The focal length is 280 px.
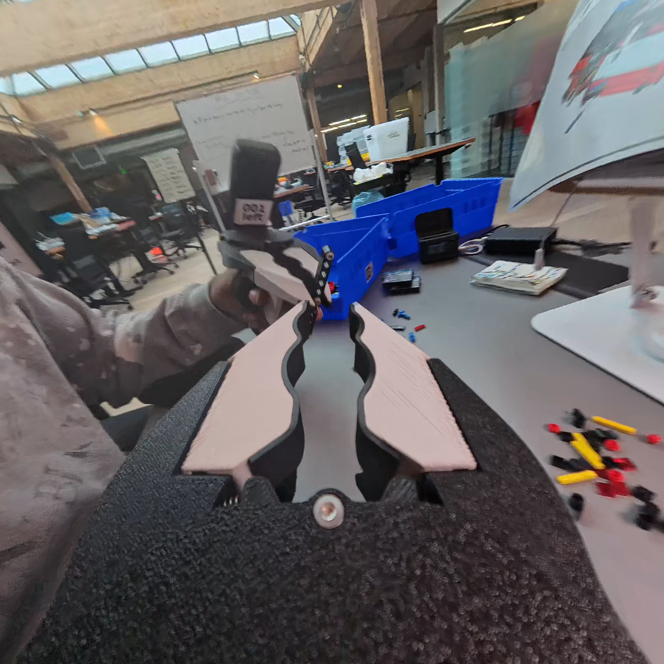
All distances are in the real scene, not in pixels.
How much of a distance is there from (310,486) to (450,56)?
22.333 ft

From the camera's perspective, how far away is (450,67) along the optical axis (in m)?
4.759

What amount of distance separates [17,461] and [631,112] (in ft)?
1.614

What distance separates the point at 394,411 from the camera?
76 millimetres

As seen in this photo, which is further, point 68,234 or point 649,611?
point 68,234

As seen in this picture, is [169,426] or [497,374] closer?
[169,426]

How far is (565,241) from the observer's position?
488 millimetres

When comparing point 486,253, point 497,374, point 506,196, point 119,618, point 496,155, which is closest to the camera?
point 119,618

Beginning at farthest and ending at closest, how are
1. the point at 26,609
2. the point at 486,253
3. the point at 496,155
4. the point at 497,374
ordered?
the point at 496,155, the point at 486,253, the point at 497,374, the point at 26,609

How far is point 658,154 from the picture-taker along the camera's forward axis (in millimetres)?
181

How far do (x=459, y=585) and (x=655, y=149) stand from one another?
0.869ft

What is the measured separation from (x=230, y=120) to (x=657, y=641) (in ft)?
8.818

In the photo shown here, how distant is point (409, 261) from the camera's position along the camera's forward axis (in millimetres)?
614

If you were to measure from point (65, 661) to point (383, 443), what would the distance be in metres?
0.060

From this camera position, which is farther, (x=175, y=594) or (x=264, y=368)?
(x=264, y=368)

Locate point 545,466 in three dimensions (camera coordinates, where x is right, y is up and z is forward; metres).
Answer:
(0.159, -0.099, 0.207)

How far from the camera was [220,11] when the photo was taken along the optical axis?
384.9cm

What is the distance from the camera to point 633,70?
19.5cm

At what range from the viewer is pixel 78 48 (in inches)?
143.98

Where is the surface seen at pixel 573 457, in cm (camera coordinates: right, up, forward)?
(17.9, -9.3, 20.6)

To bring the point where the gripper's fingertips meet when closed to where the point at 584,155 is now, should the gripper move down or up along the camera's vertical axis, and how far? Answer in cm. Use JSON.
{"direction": "up", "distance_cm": 12.0}

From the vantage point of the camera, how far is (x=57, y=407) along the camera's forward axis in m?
0.260

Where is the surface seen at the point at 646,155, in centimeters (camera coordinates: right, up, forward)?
(20.1, 11.3, 17.8)

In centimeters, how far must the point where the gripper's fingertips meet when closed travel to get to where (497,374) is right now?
22.8

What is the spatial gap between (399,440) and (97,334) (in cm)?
43.2

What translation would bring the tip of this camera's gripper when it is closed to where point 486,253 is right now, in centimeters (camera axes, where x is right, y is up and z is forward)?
(30.8, 14.2, 40.2)

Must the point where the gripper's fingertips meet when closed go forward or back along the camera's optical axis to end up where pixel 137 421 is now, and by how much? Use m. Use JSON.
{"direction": "forward", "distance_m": 0.289}
